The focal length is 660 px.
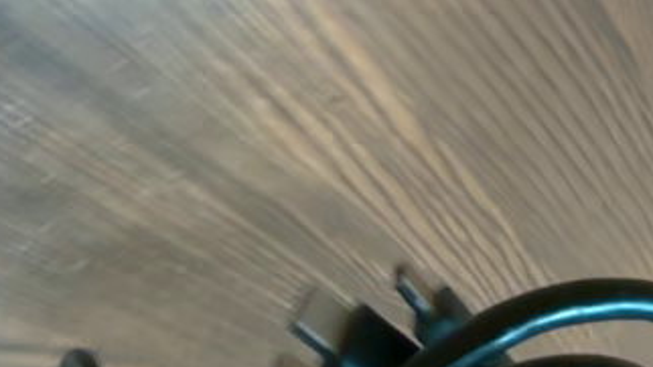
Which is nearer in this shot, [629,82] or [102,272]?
[102,272]

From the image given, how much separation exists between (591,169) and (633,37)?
0.085 meters

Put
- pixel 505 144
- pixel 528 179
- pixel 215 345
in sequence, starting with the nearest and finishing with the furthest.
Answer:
pixel 215 345
pixel 505 144
pixel 528 179

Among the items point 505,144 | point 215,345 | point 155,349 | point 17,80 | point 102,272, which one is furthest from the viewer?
point 505,144

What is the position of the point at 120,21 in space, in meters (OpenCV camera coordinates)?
(-0.065, -0.050, 0.213)

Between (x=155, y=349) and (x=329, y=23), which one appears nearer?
(x=329, y=23)

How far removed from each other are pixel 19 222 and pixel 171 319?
8.2 centimetres

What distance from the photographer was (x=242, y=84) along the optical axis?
0.816ft

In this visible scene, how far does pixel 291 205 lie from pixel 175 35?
0.309 feet

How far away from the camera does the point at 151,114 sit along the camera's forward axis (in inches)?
9.18

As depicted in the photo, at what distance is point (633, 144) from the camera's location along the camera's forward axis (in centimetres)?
43.9

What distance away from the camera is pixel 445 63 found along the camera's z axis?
303 millimetres

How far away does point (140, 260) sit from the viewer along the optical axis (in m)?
0.258

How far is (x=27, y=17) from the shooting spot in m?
0.198

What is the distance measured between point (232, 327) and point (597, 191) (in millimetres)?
271

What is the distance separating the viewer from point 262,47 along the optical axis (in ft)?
0.809

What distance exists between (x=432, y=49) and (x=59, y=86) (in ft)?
0.516

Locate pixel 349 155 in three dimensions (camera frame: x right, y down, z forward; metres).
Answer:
(0.010, -0.012, 0.296)

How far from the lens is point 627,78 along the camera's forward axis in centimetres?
39.5

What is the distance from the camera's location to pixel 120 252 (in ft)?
0.823

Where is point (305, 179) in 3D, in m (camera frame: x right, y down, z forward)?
(-0.009, -0.001, 0.288)

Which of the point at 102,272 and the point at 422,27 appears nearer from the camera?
the point at 102,272

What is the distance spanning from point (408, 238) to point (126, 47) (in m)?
0.184
